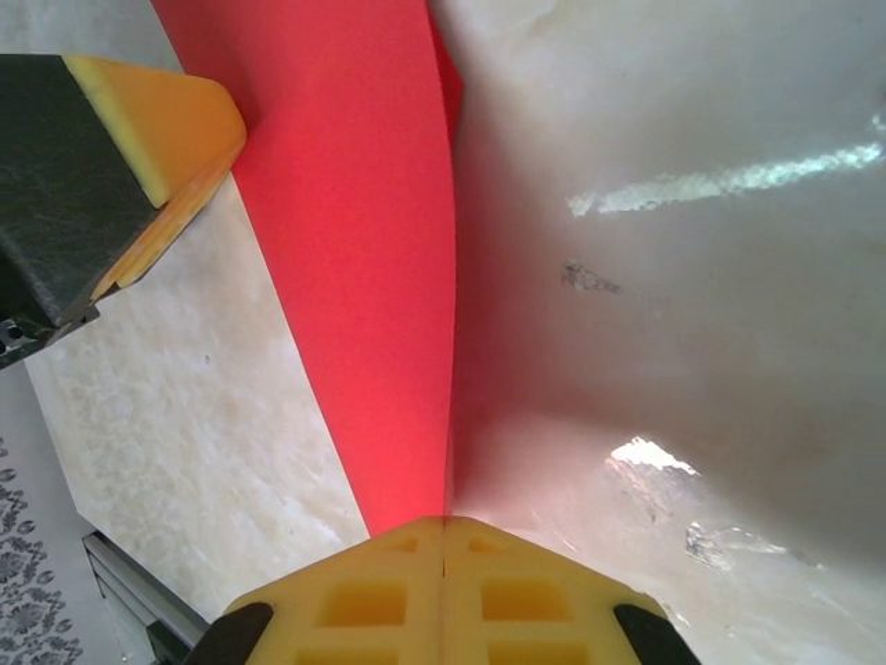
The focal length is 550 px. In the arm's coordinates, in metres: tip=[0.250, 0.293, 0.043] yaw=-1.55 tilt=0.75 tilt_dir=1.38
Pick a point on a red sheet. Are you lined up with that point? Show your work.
Red sheet: at (342, 172)
Spot straight below the gripper: (550, 468)
Error right in the picture ~ -0.058 m
Error up in the picture ~ 0.060 m
Picture right, in the arm's axes = (cos(yaw), sin(yaw)) = (cos(-1.55), sin(-1.55)) = (0.021, -1.000)
Picture up, in the arm's axes = (-sin(yaw), cos(yaw)) = (1.000, 0.021)
Move = error right * picture right + error up * picture up = -0.058 * (0.021, -1.000) + 0.060 * (1.000, 0.021) = (0.059, 0.059) m
Target = tip + move = (0.250, 0.293) + (0.059, 0.059) = (0.309, 0.352) m
Distance to move = sqrt(0.059**2 + 0.059**2) = 0.083 m
Lined up (within 0.02 m)? 0.083 >= 0.02, so no
